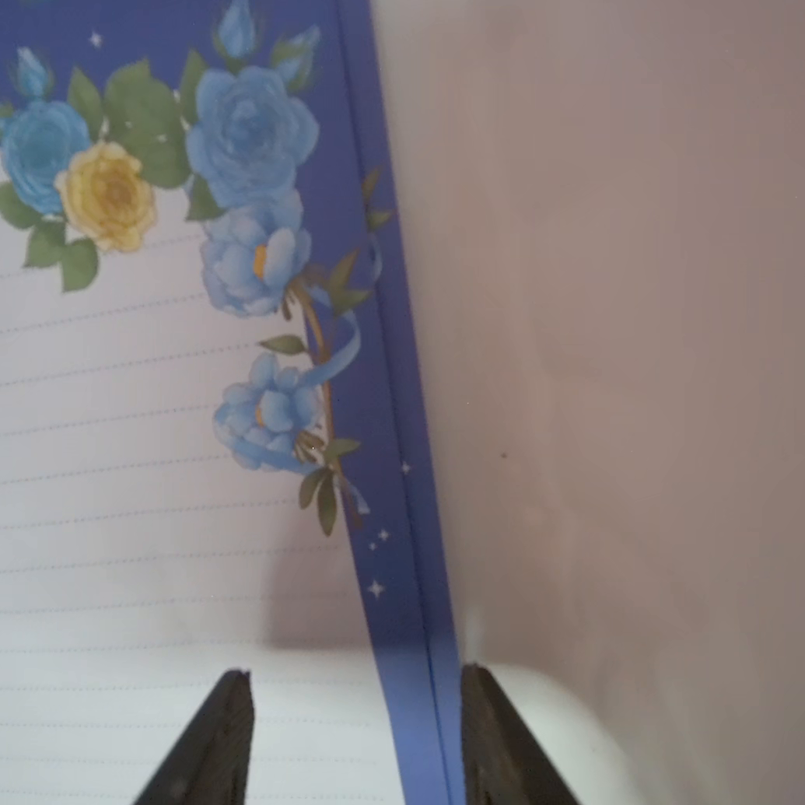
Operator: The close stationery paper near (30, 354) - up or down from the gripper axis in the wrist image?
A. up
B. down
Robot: A.
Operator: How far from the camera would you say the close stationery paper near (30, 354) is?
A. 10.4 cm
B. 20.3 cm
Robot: A.
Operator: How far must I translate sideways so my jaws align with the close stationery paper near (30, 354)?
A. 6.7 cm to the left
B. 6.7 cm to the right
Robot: A.
